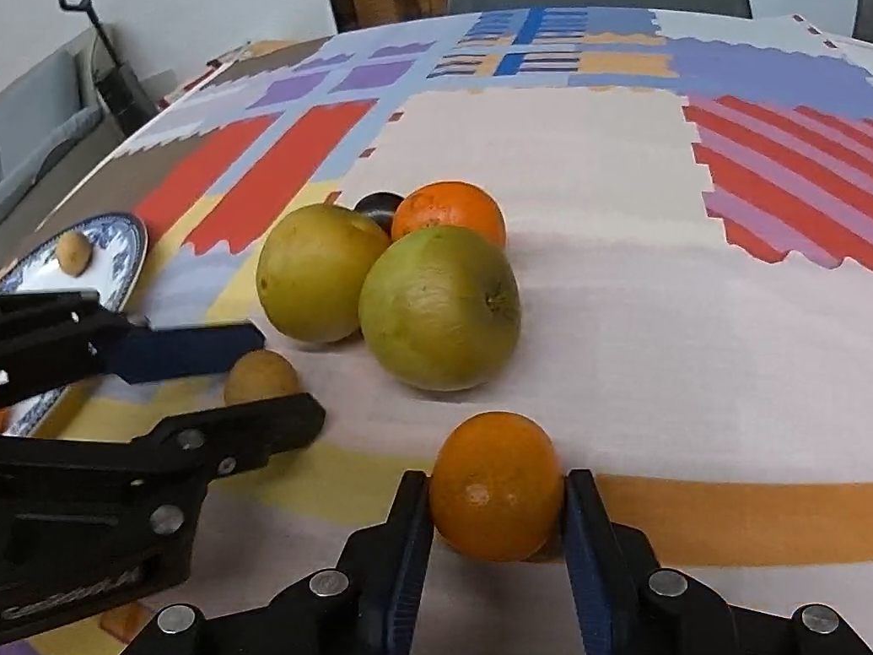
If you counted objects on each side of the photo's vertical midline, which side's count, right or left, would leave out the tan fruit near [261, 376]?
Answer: Right.
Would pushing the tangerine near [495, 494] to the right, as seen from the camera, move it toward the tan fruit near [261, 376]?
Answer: No.
